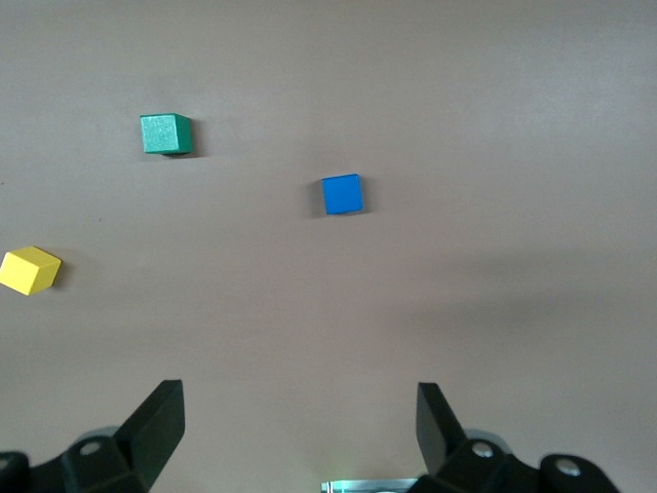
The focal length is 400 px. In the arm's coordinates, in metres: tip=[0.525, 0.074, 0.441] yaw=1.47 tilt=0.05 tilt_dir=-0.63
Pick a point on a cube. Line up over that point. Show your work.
Cube: pixel (343, 197)
Where the gripper would land: (328, 240)
Offset right in the image ≈ 0.022 m
Offset up in the image ≈ 0.065 m
Image right, in the arm's axes = (cos(yaw), sin(yaw)) = (cos(1.47), sin(1.47)) = (0.101, 0.995)
Image up, in the arm's axes = (-sin(yaw), cos(yaw)) = (-0.995, 0.101)
Move = offset right * image right + offset up * image up = 0.022 * (0.101, 0.995) + 0.065 * (-0.995, 0.101) = (-0.062, 0.028) m
Goal = tip + move = (0.525, 0.074) + (-0.062, 0.028) = (0.463, 0.102) m
Length of the move = sqrt((-0.062)^2 + 0.028^2) = 0.068 m
Lined up before moving (within 0.02 m)? 0.068 >= 0.02, so no
